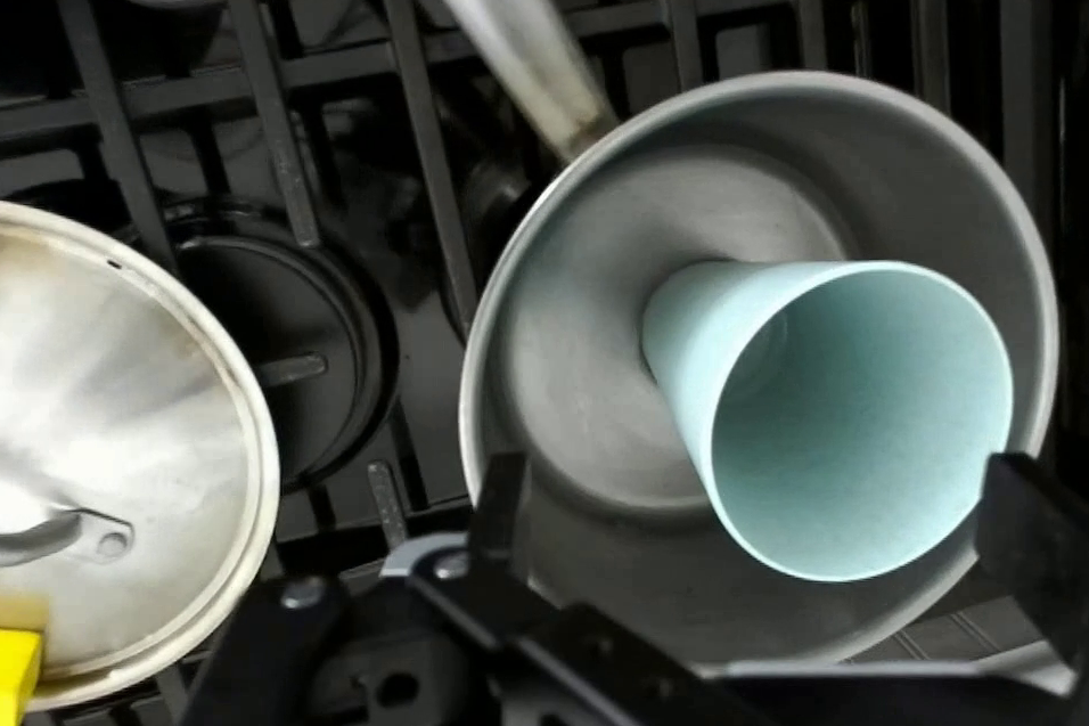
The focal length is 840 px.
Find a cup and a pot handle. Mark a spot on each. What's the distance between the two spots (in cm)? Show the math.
Cup: pixel (830, 367), depth ≈ 31.2 cm
Pot handle: pixel (542, 94), depth ≈ 22.5 cm
Gap across the image ≈ 12.4 cm
Depth gap = 31.2 - 22.5 = 8.7 cm
Distance = sqrt(gap across the image^2 + depth gap^2) = sqrt(12.4^2 + 8.7^2) = 15.1 cm
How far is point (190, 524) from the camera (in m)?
0.318
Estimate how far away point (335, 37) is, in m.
0.300
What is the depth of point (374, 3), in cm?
29.9
